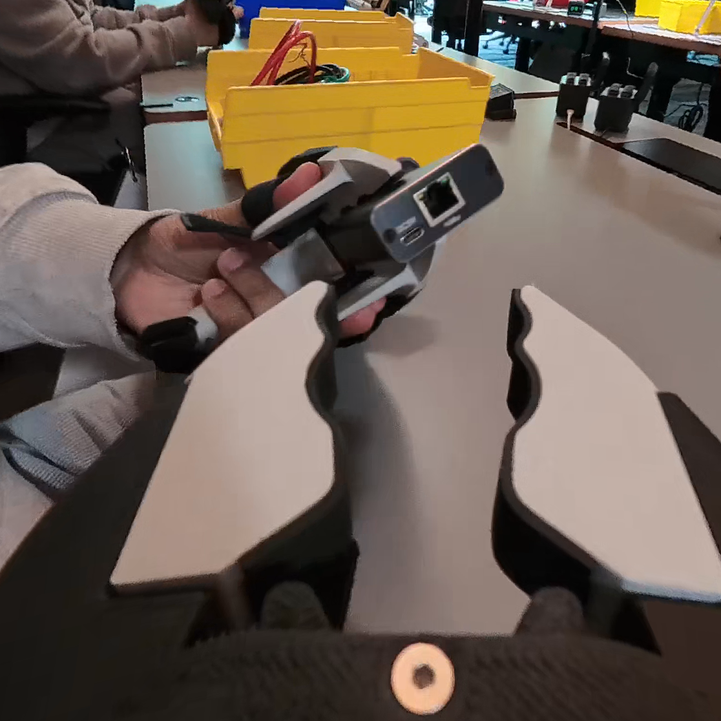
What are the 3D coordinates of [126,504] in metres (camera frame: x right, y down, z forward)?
(-0.031, 0.019, 0.078)

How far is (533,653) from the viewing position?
0.053 meters

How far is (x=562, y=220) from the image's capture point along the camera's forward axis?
1.568 ft

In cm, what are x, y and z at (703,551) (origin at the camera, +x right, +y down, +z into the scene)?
(4.4, 2.4, 6.4)

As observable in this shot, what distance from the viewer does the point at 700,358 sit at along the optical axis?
0.314 m

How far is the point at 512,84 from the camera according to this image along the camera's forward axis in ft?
3.146

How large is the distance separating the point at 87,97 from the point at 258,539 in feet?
3.676

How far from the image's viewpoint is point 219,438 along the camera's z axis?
8.7 centimetres

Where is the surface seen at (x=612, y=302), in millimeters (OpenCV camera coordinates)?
(190, -45, 366)

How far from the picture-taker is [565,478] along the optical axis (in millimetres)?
75

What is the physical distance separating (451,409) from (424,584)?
0.101 metres

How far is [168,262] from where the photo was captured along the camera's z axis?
28.3cm

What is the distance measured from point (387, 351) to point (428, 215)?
0.542 ft

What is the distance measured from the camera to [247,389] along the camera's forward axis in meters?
0.096

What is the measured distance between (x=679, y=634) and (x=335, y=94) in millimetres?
527

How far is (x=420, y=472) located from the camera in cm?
25.9
